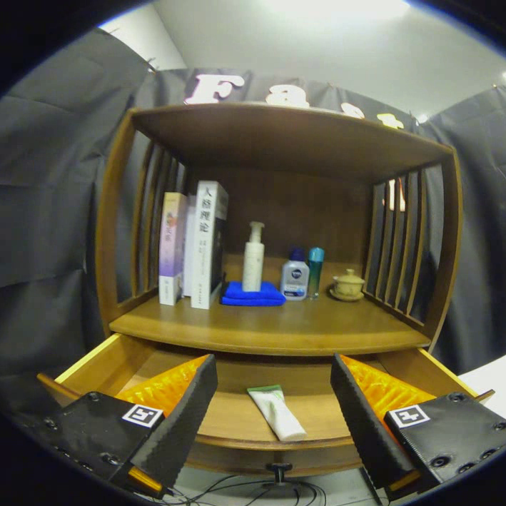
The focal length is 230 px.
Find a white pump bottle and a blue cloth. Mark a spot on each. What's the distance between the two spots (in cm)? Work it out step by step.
White pump bottle: pixel (253, 261), depth ≈ 53.3 cm
Blue cloth: pixel (262, 298), depth ≈ 48.5 cm
Gap in the image plane ≈ 9.3 cm
Depth gap = 53.3 - 48.5 = 4.8 cm
Total distance = √(gap in the image plane² + depth gap²) = √(9.3² + 4.8²) = 10.5 cm
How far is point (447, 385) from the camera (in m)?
0.23
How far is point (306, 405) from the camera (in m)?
0.30
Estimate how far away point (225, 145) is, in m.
0.42
